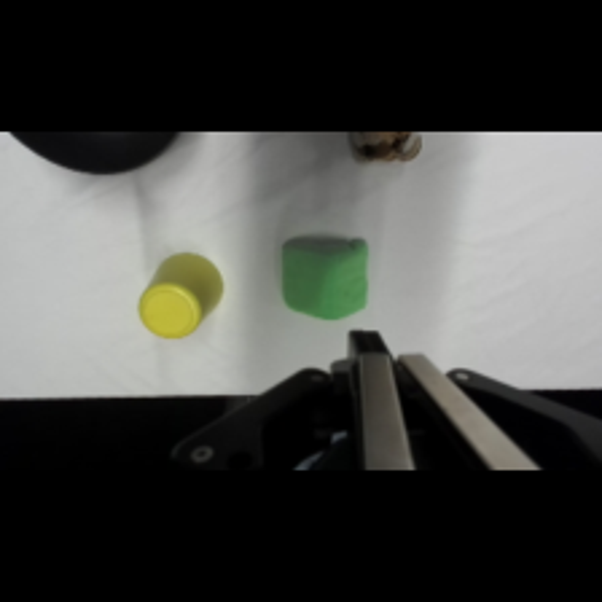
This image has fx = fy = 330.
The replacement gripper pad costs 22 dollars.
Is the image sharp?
The image is a little soft and low in resolution.
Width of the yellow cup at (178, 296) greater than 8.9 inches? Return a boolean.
False
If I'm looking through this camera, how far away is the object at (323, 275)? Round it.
14 inches
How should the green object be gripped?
Gently, by its opposite sides.
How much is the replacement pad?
22 dollars
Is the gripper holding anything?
No, the gripper isn't holding anything.
